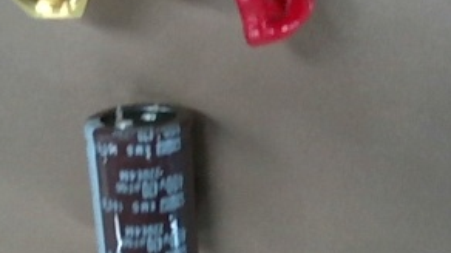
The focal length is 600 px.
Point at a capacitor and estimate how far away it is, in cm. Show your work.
Position in the image: (144, 193)
Endpoints: (91, 198), (193, 192)
Span in the image = √((193 − 91)² + (198 − 192)²) = 102 px
Physical span ≈ 2.9 cm
Depth = focal length × physical span ÷ span in the image = 600 × 2.9 ÷ 102 = 17.1 cm
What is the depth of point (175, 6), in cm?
17.3
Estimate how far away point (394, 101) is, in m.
0.171
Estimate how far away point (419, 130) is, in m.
0.173
